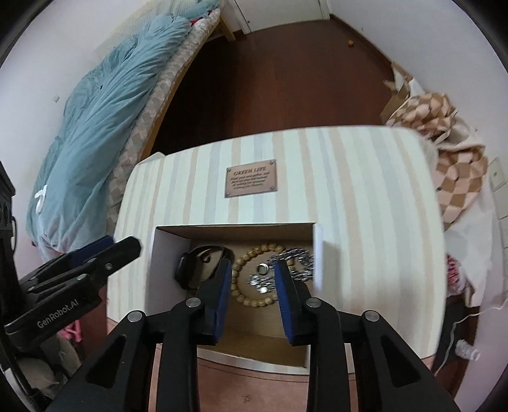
true length of the small brown card	7.3 cm
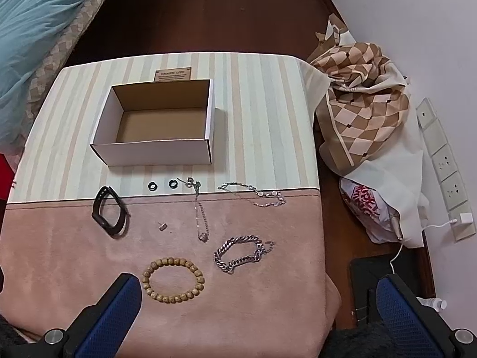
true length of the tiny charm at 262,246	7.1 cm
